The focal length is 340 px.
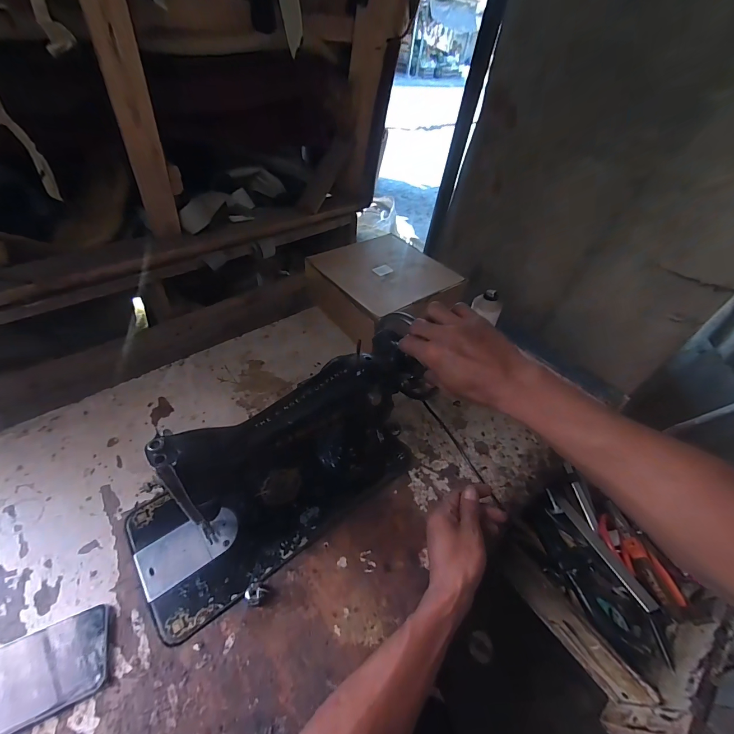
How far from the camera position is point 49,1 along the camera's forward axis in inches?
16.07

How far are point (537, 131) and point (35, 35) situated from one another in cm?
79.9

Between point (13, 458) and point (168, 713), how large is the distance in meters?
0.416

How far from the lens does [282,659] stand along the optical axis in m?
0.359

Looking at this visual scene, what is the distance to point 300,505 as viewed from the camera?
471mm

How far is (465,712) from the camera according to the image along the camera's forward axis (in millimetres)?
855

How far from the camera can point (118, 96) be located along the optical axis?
18.77 inches

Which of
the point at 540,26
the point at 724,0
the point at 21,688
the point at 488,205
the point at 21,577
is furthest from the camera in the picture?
the point at 488,205

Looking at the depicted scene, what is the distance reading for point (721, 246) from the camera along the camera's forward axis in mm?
552

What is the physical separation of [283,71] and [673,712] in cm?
121.7

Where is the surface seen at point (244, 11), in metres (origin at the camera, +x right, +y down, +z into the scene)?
(-0.189, -0.550, 0.520)

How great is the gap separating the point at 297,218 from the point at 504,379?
0.649 m

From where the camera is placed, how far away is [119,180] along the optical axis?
0.637 meters

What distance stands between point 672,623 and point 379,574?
1.480 feet

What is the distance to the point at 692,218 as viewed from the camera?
558mm

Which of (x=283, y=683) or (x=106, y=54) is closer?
(x=283, y=683)

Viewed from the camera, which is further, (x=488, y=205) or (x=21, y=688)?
(x=488, y=205)

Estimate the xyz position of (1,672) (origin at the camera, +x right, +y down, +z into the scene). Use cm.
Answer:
(-36.0, 30.1, 33.1)

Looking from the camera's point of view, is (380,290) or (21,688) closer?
(21,688)

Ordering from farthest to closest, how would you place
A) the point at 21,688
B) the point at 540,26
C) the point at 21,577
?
the point at 540,26, the point at 21,577, the point at 21,688

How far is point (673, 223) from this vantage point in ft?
1.881

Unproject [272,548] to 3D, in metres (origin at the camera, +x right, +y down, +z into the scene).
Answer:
(-0.122, 0.233, 0.432)

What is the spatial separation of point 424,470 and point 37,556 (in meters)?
0.506
